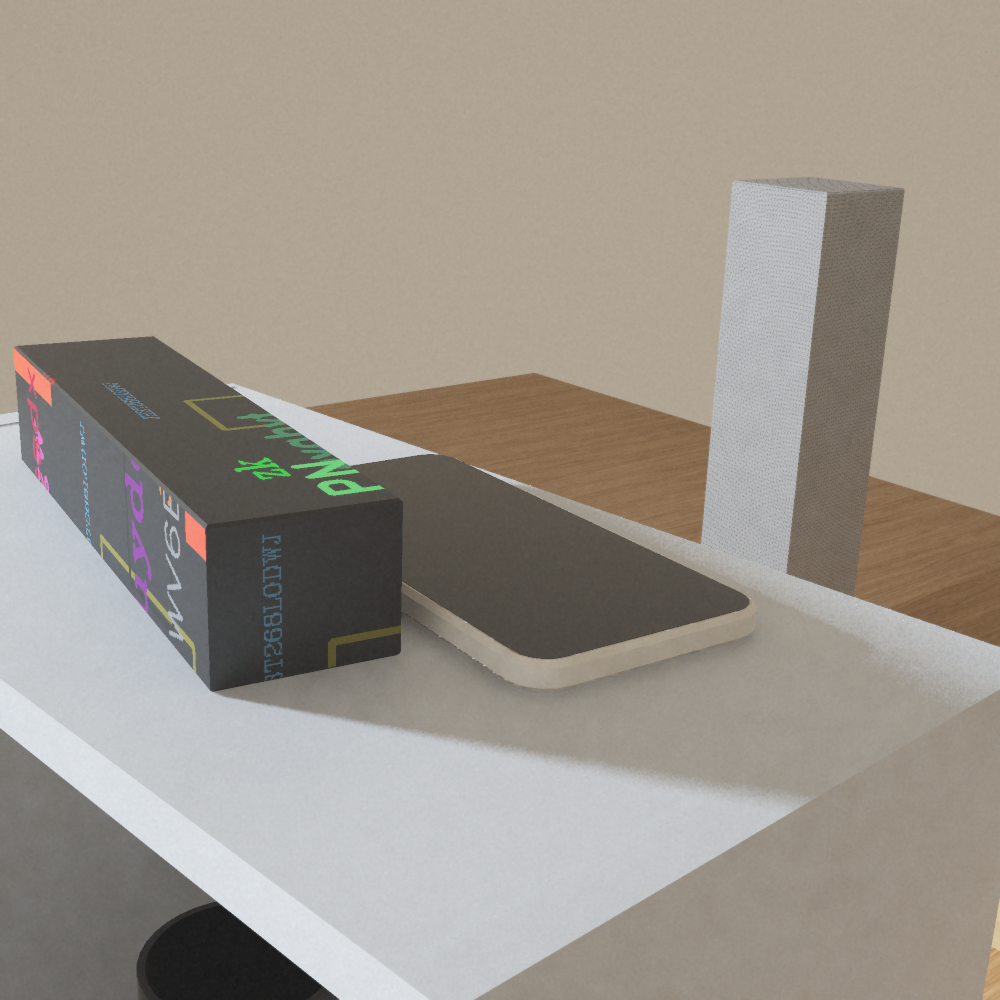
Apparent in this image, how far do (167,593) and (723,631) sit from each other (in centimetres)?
13.6

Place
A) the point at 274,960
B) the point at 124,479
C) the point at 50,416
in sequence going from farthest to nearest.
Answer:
the point at 274,960
the point at 50,416
the point at 124,479

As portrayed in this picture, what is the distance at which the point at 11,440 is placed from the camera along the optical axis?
495 millimetres

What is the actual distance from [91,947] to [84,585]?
294mm

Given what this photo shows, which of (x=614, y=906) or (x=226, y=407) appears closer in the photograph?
(x=614, y=906)

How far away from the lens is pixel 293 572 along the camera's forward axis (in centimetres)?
31.4

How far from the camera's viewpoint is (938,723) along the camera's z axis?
1.020 ft

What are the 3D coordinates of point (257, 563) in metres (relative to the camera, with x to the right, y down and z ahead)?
(-0.054, 0.014, 0.309)

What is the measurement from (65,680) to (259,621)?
47 millimetres

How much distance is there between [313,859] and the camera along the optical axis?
252 mm

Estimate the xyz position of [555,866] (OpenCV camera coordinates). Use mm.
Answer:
(10, 66, 252)

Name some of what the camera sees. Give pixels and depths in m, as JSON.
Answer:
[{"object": "phone", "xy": [543, 581], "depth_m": 0.363}]

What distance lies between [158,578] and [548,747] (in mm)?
108

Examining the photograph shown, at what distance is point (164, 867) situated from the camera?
2.028ft

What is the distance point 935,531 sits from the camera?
15.822 ft

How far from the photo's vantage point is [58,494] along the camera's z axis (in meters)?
0.43

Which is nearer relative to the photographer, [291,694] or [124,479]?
[291,694]

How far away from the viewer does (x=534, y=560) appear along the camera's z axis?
377 millimetres
